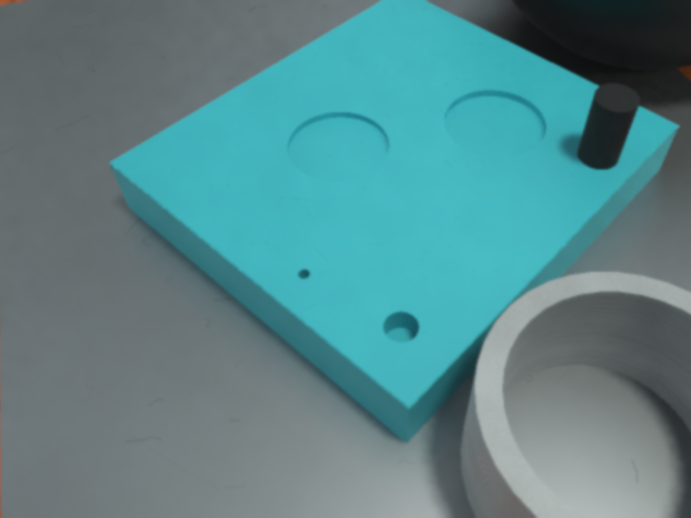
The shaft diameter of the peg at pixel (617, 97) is 18 mm.
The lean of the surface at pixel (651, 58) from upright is 39 deg.
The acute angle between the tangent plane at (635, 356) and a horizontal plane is 90 deg.
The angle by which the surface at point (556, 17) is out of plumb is 29 deg.
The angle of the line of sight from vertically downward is 38 deg.
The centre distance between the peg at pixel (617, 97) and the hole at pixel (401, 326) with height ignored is 120 mm.
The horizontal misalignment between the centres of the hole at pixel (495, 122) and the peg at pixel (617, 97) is 47 mm.
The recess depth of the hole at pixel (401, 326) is 11 mm.
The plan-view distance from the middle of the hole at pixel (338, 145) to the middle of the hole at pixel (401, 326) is 94 mm.
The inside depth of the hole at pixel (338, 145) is 3 mm.
